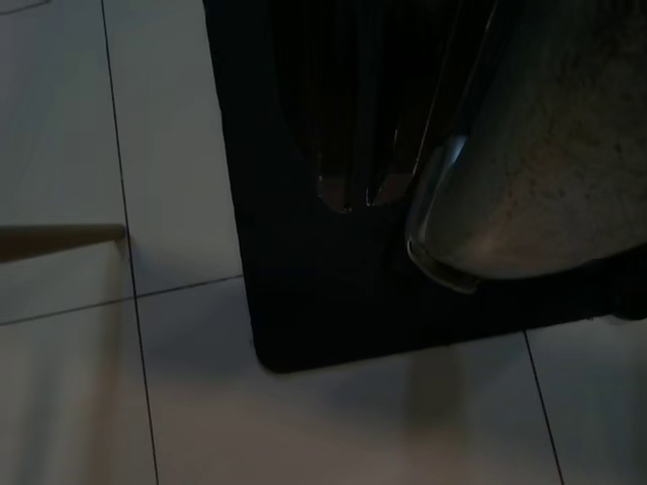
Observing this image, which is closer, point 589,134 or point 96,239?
point 589,134

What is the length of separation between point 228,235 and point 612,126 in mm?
533

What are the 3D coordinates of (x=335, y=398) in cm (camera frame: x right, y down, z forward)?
(1.6, 20.5, 54.5)

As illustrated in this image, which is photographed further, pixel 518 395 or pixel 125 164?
pixel 125 164

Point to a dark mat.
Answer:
[334,294]

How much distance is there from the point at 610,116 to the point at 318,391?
0.511m

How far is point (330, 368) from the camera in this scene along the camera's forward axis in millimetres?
550

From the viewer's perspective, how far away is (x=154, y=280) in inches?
23.34

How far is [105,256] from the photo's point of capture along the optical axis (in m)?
0.606

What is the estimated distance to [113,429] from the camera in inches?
22.68

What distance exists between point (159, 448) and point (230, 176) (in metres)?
0.405

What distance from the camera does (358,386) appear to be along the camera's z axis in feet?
1.782

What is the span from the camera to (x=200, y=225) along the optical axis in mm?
595

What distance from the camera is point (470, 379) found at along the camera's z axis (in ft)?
1.741

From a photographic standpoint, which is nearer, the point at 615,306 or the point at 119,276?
the point at 615,306

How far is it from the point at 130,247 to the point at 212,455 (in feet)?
1.068

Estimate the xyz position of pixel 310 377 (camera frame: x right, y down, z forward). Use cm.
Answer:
(-1.8, 17.8, 55.2)

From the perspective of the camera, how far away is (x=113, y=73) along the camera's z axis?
647mm
